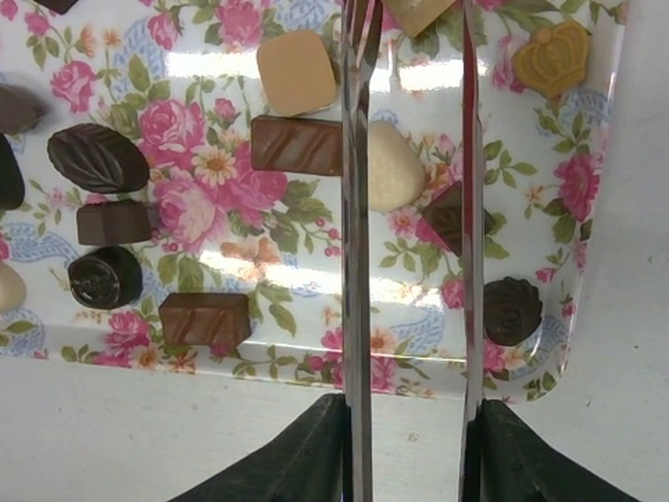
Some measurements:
sideways alignment to the brown chocolate @ (293, 142) = left 44 millimetres
sideways alignment to the flower-patterned tray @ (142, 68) = left 105 millimetres
the flower-patterned tray observed depth = 230 millimetres
